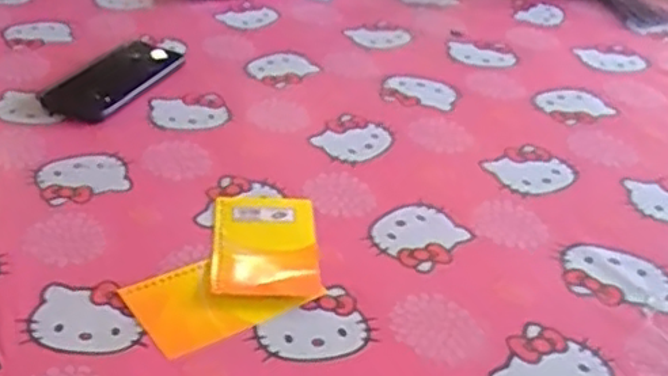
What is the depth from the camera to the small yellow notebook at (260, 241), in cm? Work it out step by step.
Opposite edges: (211, 247), (318, 247)
True size across the view ≈ 8.3 cm
Size in the image = 318 - 211 = 107 px
Focal length ≈ 790 px
Depth = focal length * true size / size in the image = 790 * 8.3 / 107 = 61.3 cm
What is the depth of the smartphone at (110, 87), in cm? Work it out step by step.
Opposite edges: (56, 115), (168, 48)
True size across the view ≈ 13.6 cm
Size in the image = sqrt((168 - 56)^2 + (115 - 48)^2) = 131 px
Depth = focal length * true size / size in the image = 790 * 13.6 / 131 = 82.0 cm
